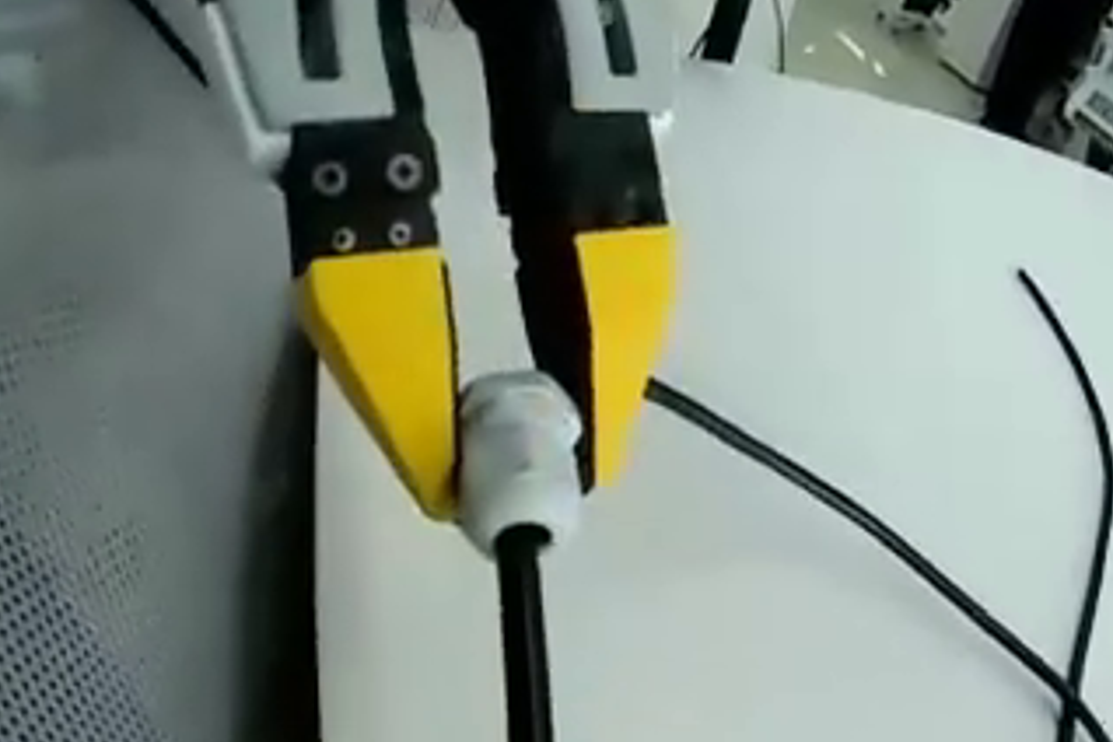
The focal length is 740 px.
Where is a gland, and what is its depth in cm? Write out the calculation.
Location: (512, 460)
Edges: (456, 465), (575, 465)
Size in the image = 575 − 456 = 119 px
Real size ≈ 1.9 cm
Distance from the camera = focal length × real size / size in the image = 740 × 1.9 / 119 = 11.8 cm
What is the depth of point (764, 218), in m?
0.40
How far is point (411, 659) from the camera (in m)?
0.21
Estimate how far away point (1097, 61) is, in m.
1.95
